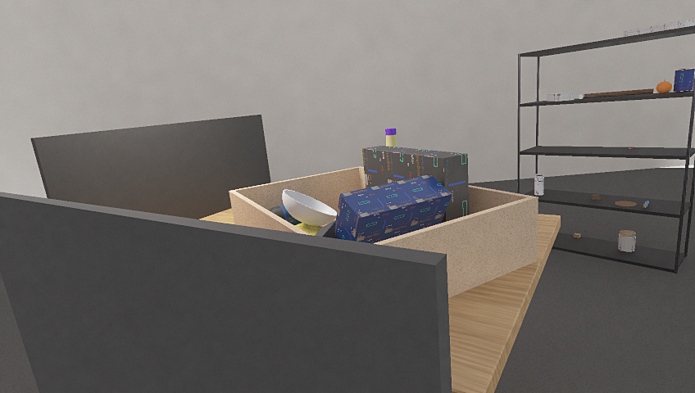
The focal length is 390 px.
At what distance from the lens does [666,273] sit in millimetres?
1965

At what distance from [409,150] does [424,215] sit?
221 millimetres

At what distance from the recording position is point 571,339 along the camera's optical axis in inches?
60.23

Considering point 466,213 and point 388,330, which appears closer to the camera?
point 388,330

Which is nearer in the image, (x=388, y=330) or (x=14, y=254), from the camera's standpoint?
(x=388, y=330)

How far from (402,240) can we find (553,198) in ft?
7.097

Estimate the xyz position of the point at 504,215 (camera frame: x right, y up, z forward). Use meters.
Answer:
(0.260, -0.032, 0.646)

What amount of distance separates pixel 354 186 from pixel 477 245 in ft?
1.968

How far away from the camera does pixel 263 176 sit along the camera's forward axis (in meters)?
1.454

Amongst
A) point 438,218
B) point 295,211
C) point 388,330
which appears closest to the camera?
point 388,330

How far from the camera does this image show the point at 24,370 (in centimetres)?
167.5

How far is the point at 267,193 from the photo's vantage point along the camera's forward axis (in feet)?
3.453

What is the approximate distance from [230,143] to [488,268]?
0.971 meters

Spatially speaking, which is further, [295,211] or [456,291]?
[295,211]

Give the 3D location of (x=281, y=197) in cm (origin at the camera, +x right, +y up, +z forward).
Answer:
(-18.2, -0.3, 107.4)

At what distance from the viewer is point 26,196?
68.3 centimetres

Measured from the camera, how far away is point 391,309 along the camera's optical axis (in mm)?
276

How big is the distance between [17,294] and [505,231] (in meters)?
0.981

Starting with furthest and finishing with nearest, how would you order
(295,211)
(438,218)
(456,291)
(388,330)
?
(295,211) → (438,218) → (456,291) → (388,330)

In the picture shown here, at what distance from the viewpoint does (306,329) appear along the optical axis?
1.091 ft

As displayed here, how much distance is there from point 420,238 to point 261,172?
991 millimetres

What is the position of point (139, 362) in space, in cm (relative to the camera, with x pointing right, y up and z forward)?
(-29.2, -23.3, 54.8)

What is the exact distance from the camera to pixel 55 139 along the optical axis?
908 mm
